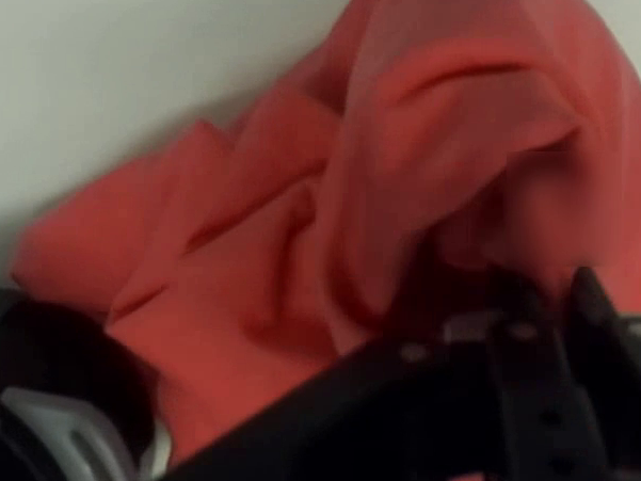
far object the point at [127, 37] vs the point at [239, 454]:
the point at [127, 37]
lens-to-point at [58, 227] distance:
25.1 centimeters
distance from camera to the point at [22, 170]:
28.2 centimeters
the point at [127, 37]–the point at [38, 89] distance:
3.6 centimeters
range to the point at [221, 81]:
27.0 centimeters
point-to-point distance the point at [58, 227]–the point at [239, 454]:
17.0 centimeters
